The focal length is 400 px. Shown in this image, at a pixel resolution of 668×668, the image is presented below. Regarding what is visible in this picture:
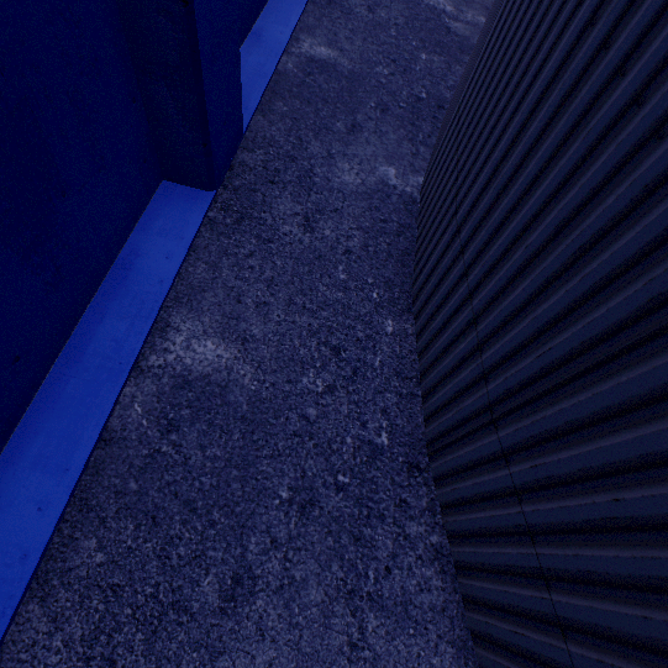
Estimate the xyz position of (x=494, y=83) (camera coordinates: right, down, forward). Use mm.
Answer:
(1104, -1725, 2688)

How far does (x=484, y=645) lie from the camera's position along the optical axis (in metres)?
2.37

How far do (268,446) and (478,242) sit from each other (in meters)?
1.99

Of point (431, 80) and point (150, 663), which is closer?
point (150, 663)

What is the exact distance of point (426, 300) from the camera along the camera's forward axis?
10.8ft

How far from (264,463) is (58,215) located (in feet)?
6.88

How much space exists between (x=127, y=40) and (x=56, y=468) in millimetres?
2915

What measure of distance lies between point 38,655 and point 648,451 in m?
3.07

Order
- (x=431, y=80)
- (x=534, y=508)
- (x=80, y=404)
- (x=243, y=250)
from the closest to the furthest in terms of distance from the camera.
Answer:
(x=534, y=508) < (x=80, y=404) < (x=243, y=250) < (x=431, y=80)

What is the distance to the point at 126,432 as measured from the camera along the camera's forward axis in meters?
2.74

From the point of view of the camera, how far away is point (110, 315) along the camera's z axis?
3065 millimetres

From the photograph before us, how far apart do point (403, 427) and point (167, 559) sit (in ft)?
5.92

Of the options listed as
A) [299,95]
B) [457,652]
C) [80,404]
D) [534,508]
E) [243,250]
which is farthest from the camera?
[299,95]

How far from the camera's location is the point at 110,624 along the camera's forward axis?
2.26 metres

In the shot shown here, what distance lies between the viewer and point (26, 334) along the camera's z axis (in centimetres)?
248

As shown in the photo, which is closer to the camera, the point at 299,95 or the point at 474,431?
the point at 474,431

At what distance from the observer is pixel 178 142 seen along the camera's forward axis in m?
3.38

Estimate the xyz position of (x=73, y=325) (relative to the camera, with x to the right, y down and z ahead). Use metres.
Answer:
(-1.93, -0.07, 2.94)

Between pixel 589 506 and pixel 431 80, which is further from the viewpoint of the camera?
pixel 431 80

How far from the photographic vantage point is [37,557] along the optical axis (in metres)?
2.31

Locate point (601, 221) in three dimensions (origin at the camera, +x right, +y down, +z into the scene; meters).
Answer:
(1.04, -0.44, 1.52)

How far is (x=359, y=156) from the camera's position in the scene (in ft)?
14.7

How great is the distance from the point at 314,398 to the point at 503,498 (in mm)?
1477
